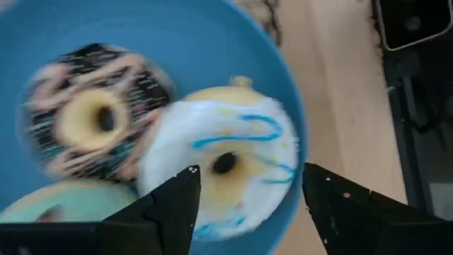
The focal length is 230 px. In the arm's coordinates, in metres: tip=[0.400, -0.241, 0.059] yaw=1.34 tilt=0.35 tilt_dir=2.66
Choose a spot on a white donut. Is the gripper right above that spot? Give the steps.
White donut: pixel (223, 159)
Where the gripper would land: (247, 168)
Gap right in the picture: about -0.012 m
Gap up in the picture: about 0.004 m
Picture right, in the arm's axes = (cos(yaw), sin(yaw)) = (cos(1.34), sin(1.34)) = (0.229, 0.973)
Picture up, in the arm's axes = (-sin(yaw), cos(yaw)) = (-0.973, 0.229)
Move = gap right * picture right + gap up * picture up = -0.012 * (0.229, 0.973) + 0.004 * (-0.973, 0.229) = (-0.007, -0.011) m
Target = tip + move = (0.400, -0.241) + (-0.007, -0.011) = (0.393, -0.252) m
Distance to move = sqrt((-0.007)^2 + (-0.011)^2) = 0.013 m
Lined up (within 0.02 m)? 0.013 < 0.02, so yes
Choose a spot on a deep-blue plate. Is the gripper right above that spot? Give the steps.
Deep-blue plate: pixel (211, 42)
Where the gripper would land: (247, 168)
Gap right in the picture: about -0.017 m
Gap up in the picture: about 0.069 m
Picture right, in the arm's axes = (cos(yaw), sin(yaw)) = (cos(1.34), sin(1.34)) = (0.229, 0.973)
Picture up, in the arm's axes = (-sin(yaw), cos(yaw)) = (-0.973, 0.229)
Move = gap right * picture right + gap up * picture up = -0.017 * (0.229, 0.973) + 0.069 * (-0.973, 0.229) = (-0.071, -0.001) m
Target = tip + move = (0.400, -0.241) + (-0.071, -0.001) = (0.329, -0.242) m
Distance to move = sqrt((-0.071)^2 + (-0.001)^2) = 0.071 m
Lined up (within 0.02 m)? 0.071 >= 0.02, so no
